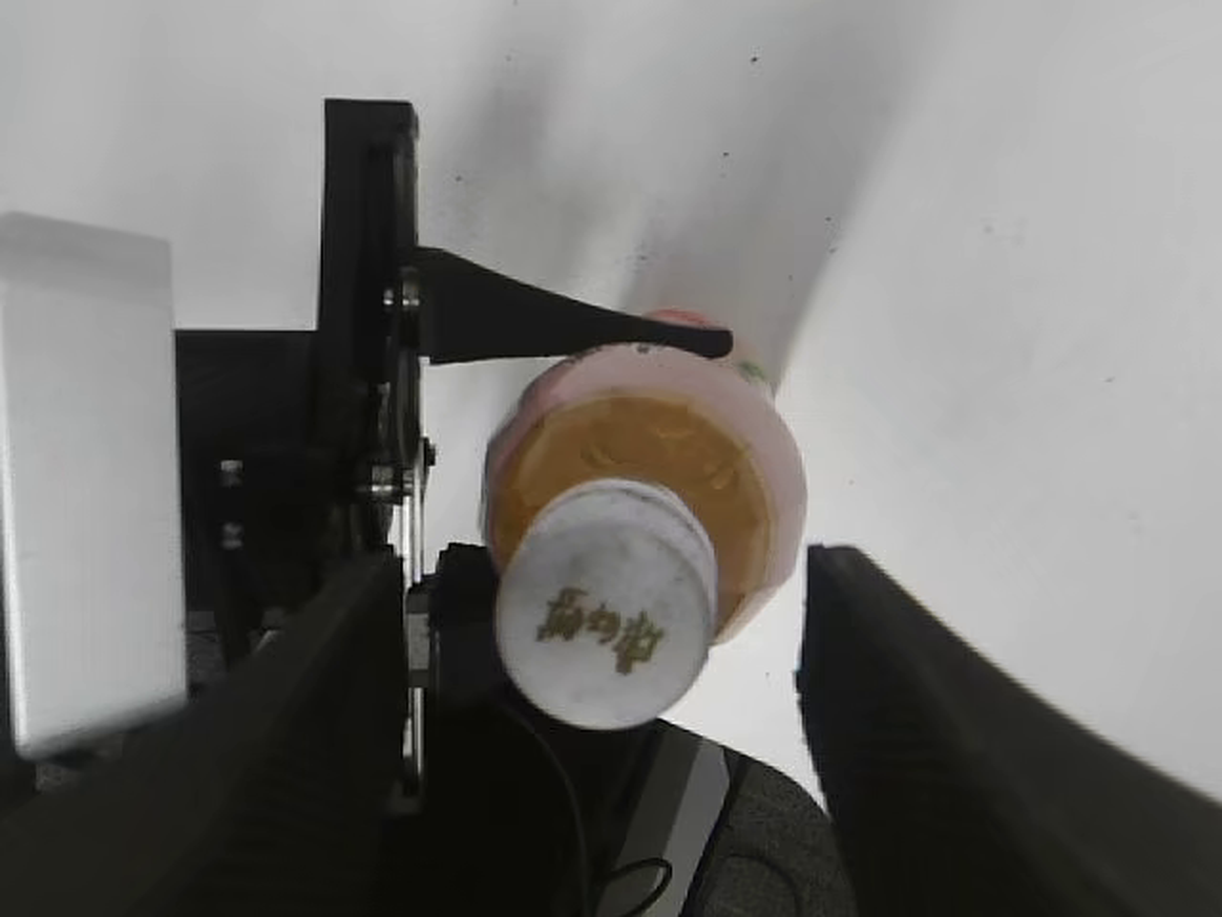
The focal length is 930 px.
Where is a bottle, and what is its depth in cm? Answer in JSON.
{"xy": [701, 535], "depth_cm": 13.1}
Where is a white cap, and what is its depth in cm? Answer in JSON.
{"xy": [608, 583], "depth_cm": 12.3}
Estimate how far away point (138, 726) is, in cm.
13.1
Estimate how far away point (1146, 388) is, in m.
0.321
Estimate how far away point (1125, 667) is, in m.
0.340
